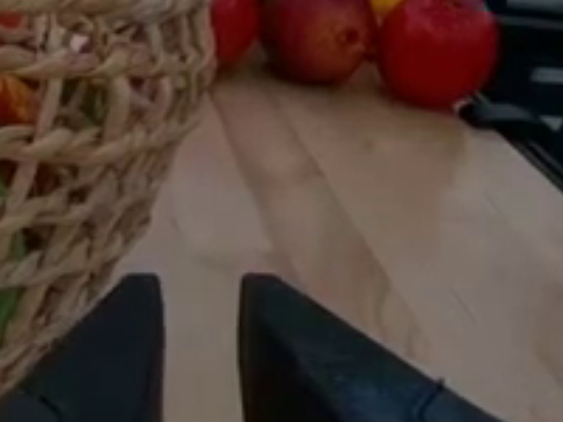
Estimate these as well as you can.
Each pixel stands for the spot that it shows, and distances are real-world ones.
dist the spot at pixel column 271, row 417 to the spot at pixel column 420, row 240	0.39 metres
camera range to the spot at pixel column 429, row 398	0.08 metres
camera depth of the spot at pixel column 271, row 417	0.09 metres
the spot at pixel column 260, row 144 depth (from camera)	0.55 metres
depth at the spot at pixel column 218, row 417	0.33 metres
